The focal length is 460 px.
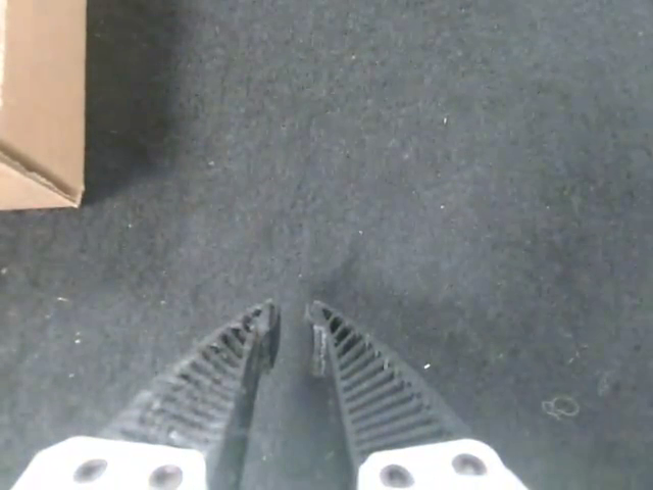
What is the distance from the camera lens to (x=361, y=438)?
0.08 meters

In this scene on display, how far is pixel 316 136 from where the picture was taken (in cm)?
15.2

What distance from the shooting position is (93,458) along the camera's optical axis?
0.07 meters

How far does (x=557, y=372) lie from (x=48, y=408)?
0.15 m

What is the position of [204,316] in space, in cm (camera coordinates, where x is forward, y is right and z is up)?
(14.0, -3.5, -2.4)

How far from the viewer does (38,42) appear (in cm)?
11.8

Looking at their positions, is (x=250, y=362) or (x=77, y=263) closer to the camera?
(x=250, y=362)

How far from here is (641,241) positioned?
0.15m

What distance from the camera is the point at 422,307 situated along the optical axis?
0.14 m

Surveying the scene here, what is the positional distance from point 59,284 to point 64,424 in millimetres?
40

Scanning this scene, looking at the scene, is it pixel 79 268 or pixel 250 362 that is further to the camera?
pixel 79 268

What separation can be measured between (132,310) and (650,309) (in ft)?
0.54

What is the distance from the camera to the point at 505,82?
15.8 cm

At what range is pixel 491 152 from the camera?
155mm

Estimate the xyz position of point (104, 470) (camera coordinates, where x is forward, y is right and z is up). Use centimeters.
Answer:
(7.3, -3.4, -3.6)

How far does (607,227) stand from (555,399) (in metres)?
0.06

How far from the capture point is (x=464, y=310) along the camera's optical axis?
14.6 centimetres

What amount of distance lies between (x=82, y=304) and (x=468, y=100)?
0.14m

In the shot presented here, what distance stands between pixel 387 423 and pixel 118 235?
100mm

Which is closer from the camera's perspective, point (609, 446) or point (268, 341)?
point (268, 341)

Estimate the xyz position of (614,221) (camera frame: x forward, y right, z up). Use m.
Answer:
(0.154, 0.097, 0.006)
